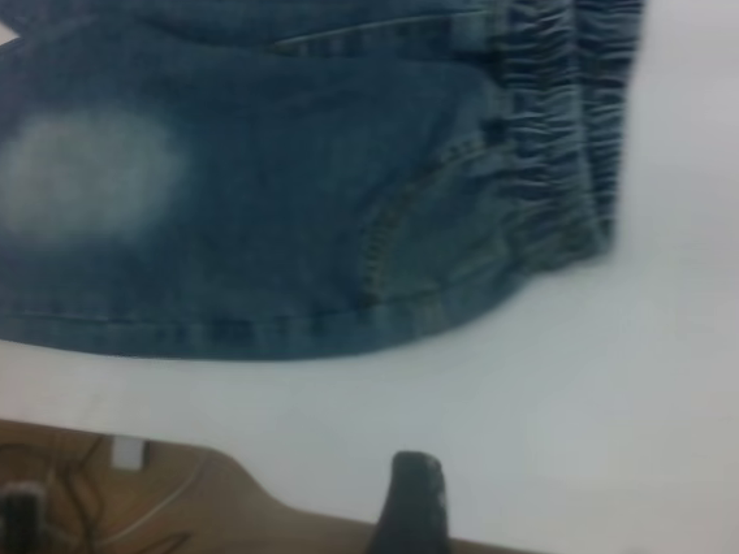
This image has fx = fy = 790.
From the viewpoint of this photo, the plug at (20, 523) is 48.5 centimeters away.
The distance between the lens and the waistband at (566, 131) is 43.6 centimeters.
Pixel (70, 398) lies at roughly 49.4 centimeters from the camera.
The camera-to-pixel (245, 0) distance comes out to 51.5 centimeters.
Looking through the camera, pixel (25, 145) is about 54.5 centimeters away.
